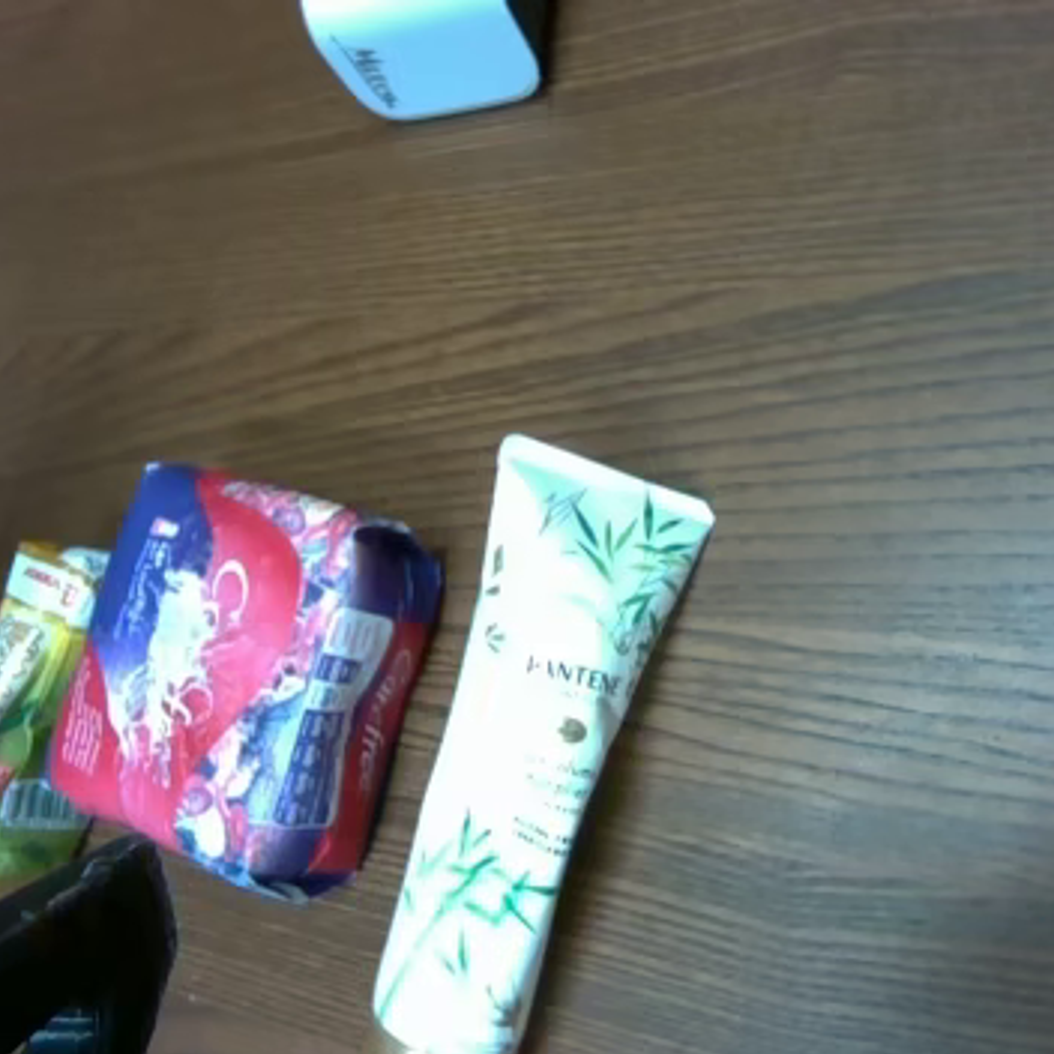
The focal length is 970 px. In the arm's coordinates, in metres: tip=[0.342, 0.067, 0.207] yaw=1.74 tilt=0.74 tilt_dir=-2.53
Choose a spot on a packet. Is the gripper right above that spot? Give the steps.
Packet: pixel (267, 600)
Where the gripper would land: (896, 802)
Error right in the picture: about -0.186 m
Error up in the picture: about 0.061 m
Picture right, in the arm's axes = (cos(yaw), sin(yaw)) = (cos(1.74), sin(1.74)) = (-0.168, 0.986)
Picture up, in the arm's axes = (-sin(yaw), cos(yaw)) = (-0.986, -0.168)
Move = error right * picture right + error up * picture up = -0.186 * (-0.168, 0.986) + 0.061 * (-0.986, -0.168) = (-0.029, -0.194) m
Goal = tip + move = (0.342, 0.067) + (-0.029, -0.194) = (0.313, -0.127) m
Length of the move = sqrt((-0.029)^2 + (-0.194)^2) = 0.196 m
Lined up (within 0.02 m)? 0.196 >= 0.02, so no
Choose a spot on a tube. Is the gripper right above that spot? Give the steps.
Tube: pixel (594, 543)
Where the gripper would land: (896, 802)
Error right in the picture: about -0.084 m
Error up in the picture: about 0.078 m
Picture right, in the arm's axes = (cos(yaw), sin(yaw)) = (cos(1.74), sin(1.74)) = (-0.168, 0.986)
Picture up, in the arm's axes = (-sin(yaw), cos(yaw)) = (-0.986, -0.168)
Move = error right * picture right + error up * picture up = -0.084 * (-0.168, 0.986) + 0.078 * (-0.986, -0.168) = (-0.063, -0.096) m
Goal = tip + move = (0.342, 0.067) + (-0.063, -0.096) = (0.279, -0.029) m
Length of the move = sqrt((-0.063)^2 + (-0.096)^2) = 0.115 m
Lined up (within 0.02 m)? 0.115 >= 0.02, so no
